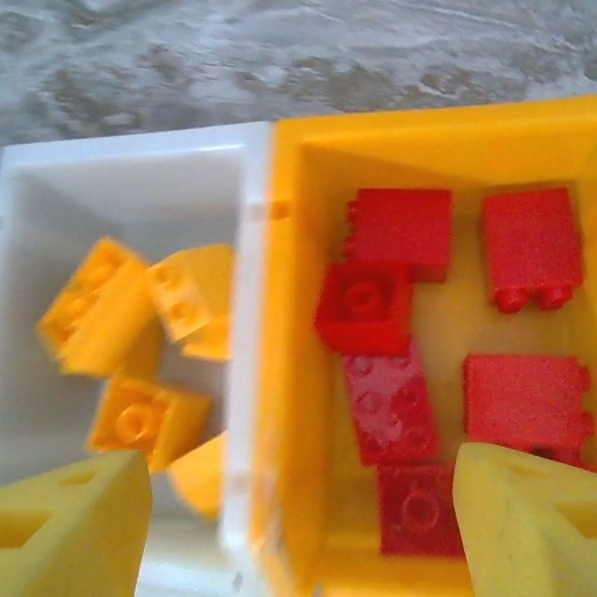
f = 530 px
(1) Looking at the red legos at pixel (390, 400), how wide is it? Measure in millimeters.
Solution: 30
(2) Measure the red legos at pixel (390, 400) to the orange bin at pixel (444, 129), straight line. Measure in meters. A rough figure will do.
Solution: 0.11
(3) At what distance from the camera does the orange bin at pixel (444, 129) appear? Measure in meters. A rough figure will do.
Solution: 0.17
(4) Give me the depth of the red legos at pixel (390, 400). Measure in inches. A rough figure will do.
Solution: 8
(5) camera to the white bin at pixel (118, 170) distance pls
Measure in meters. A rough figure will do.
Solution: 0.21
